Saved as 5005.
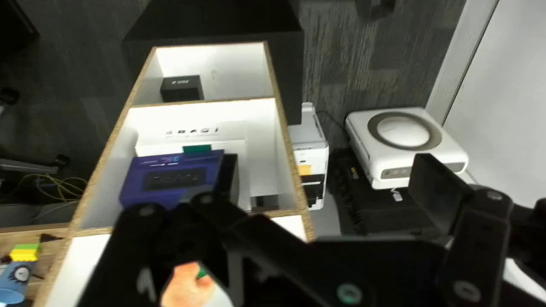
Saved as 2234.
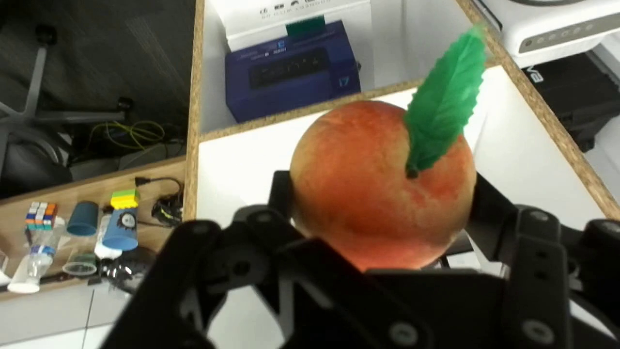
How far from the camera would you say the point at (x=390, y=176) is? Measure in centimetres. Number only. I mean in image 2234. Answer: 12
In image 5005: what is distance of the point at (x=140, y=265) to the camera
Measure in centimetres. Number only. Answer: 8
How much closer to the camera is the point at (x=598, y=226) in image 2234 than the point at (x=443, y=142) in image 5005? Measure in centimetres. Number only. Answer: 111
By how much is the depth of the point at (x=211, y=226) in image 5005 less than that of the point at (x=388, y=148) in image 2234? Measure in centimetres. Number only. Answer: 2
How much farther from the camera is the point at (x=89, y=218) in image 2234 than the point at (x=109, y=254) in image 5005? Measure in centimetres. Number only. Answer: 88
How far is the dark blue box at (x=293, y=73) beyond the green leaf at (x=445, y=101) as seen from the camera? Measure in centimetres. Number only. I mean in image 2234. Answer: 29
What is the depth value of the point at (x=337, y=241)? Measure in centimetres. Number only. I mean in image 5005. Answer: 9
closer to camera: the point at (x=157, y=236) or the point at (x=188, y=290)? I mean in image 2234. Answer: point at (x=188, y=290)
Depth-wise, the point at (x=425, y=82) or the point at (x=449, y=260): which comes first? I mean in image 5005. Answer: point at (x=449, y=260)
